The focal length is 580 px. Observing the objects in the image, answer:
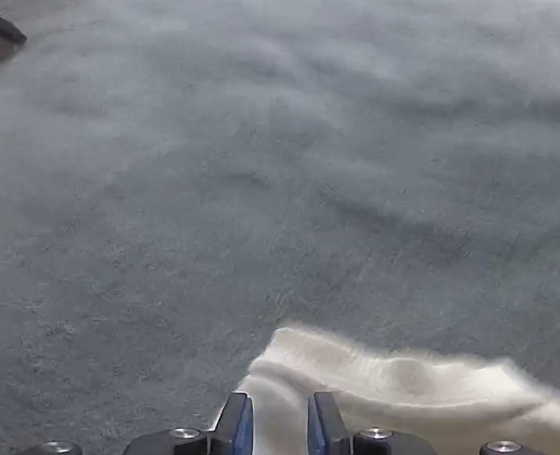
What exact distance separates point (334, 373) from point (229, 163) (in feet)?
0.546

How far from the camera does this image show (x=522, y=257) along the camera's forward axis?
0.241 metres

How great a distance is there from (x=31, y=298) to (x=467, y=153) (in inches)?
8.99

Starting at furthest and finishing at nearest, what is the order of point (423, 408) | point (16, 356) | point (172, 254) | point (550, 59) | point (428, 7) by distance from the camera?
point (428, 7), point (550, 59), point (172, 254), point (16, 356), point (423, 408)

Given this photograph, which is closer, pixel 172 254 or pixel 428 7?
pixel 172 254

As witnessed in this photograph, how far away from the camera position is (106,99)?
14.41 inches

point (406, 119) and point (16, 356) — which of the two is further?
point (406, 119)

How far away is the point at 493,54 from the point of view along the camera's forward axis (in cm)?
38.4

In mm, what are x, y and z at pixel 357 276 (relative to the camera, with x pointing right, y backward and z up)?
(32, -239, -20)

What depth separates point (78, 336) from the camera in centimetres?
22.5

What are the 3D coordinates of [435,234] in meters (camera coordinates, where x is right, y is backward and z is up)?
(0.069, -0.254, -0.003)

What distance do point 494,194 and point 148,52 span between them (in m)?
0.273

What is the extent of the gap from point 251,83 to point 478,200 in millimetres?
168

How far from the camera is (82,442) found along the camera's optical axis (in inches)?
7.46

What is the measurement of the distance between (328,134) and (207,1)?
24.5 centimetres

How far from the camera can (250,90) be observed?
357 millimetres

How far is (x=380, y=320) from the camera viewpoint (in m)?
0.221

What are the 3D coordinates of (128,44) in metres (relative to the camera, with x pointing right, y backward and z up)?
(-0.118, -0.430, 0.144)

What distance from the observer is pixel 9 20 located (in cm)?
52.2

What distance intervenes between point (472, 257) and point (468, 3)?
30.7cm

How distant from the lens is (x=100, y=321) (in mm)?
230

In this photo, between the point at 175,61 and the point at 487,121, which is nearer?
the point at 487,121

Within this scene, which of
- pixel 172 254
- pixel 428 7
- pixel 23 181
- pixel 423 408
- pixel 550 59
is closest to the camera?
pixel 423 408
